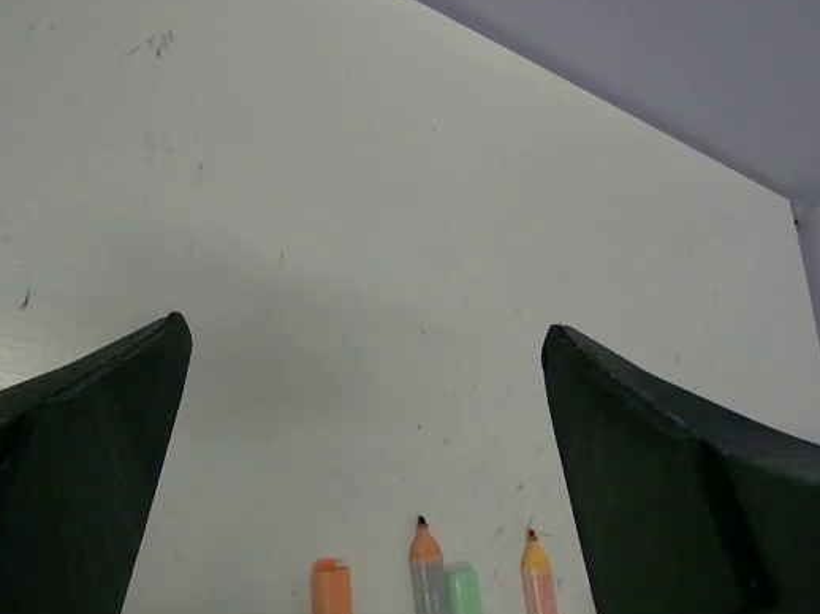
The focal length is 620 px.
1. Taking error as where the robot ended minus where it should be, in image x increasing rightward: if it should be at the orange pen @ (539, 581) but ended at the orange cap @ (331, 578), is the error negative or positive?
negative
2. If the orange cap @ (331, 578) had been mistakenly moved to exactly where the orange pen @ (539, 581) is, which way would it need to go back in the image, left or right?
left
